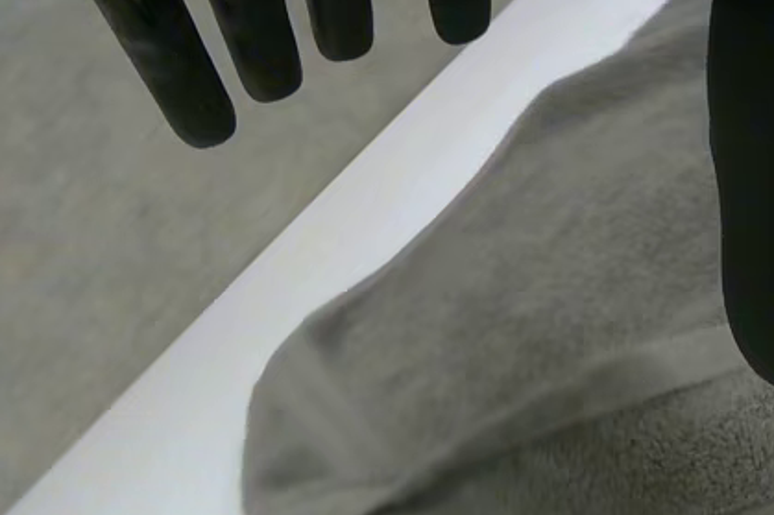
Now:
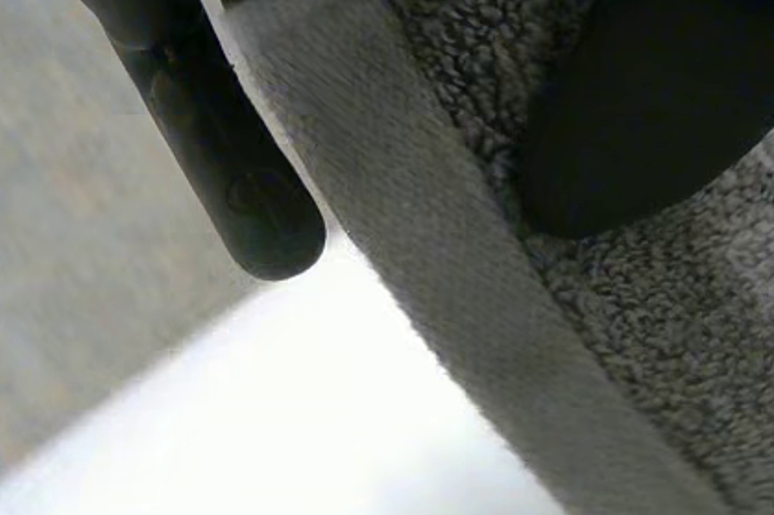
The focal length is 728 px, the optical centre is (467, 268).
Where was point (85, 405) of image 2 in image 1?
[51, 454]
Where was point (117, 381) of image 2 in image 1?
[76, 427]
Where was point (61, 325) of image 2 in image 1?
[13, 386]
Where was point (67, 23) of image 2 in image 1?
out of view
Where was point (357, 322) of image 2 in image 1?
[275, 334]
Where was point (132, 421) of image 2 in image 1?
[92, 462]
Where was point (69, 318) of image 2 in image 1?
[18, 377]
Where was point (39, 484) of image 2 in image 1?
out of view
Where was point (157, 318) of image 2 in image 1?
[103, 362]
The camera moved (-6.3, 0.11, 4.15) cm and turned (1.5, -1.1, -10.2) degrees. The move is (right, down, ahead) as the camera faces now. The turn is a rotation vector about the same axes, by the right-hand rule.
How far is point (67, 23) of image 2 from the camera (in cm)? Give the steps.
In image 1: out of view, so can't triangulate
Depth: about 52.1 cm
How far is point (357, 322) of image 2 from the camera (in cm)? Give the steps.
In image 1: (275, 334)
Lens distortion: small
Corrected for the turn = (275, 334) rotated by (-1.5, 1.1, 10.2) degrees = (279, 319)
Disparity in x = 279 - 357 = -78 px
Pixels from centre = 279 - 467 = -188 px
Depth = (focal length * move right - pixels from centre * move ahead) / disparity = (728 * (-6.3) - (-188) * 4.15) / (-78) = (-4586.4 - (-780.2)) / (-78) = -3806.2 / (-78) = 48.8 cm
